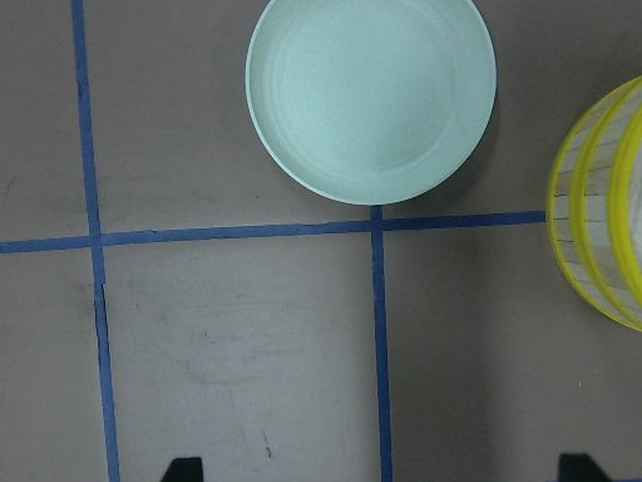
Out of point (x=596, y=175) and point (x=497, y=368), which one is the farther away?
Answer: point (x=497, y=368)
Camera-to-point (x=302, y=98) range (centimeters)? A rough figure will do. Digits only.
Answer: 48
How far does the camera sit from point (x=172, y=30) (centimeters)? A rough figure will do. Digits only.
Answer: 49
